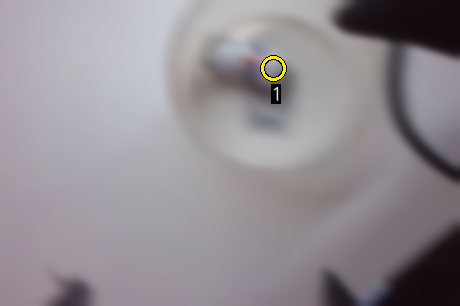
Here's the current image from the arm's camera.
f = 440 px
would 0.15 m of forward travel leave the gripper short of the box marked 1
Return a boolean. true
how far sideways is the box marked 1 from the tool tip Lining my fingers up with the box marked 1 takes a sideways move of 0.027 m to the right.
